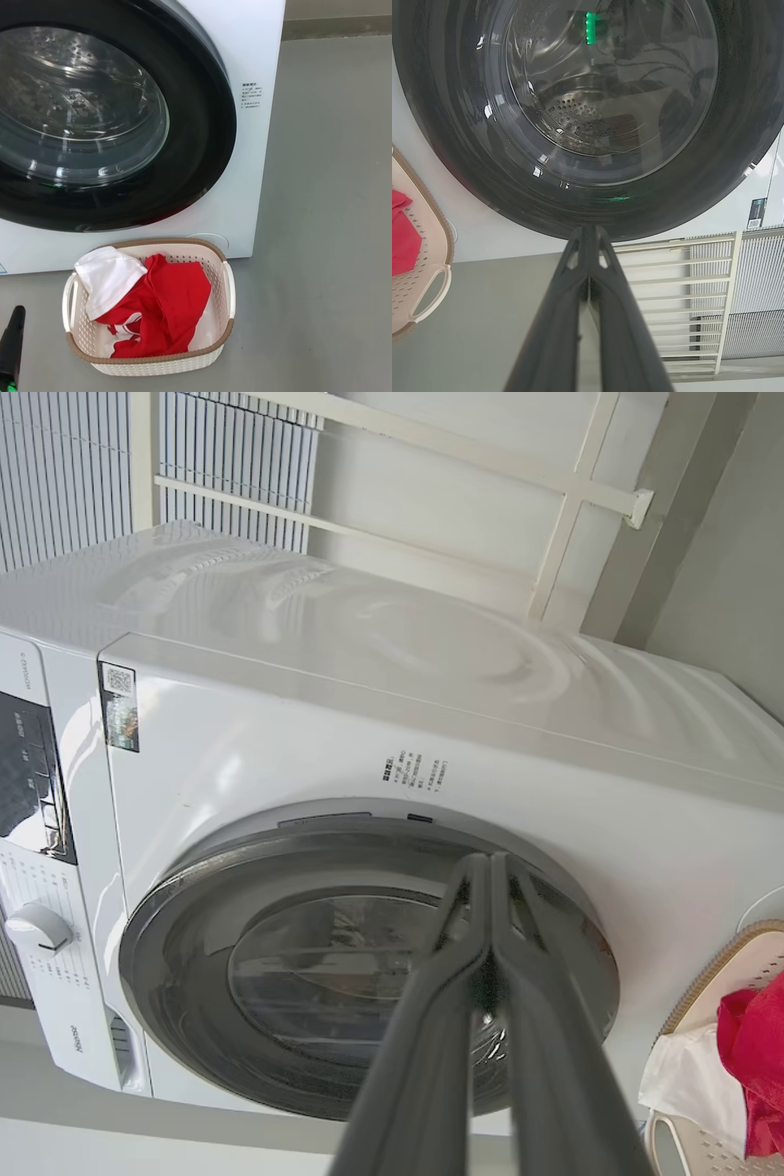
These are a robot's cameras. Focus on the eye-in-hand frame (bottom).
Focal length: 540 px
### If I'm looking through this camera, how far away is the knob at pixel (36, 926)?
Estimated at 552 mm.

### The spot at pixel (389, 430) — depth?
About 1152 mm.

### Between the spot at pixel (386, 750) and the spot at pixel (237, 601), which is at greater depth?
The spot at pixel (237, 601), it's more distant.

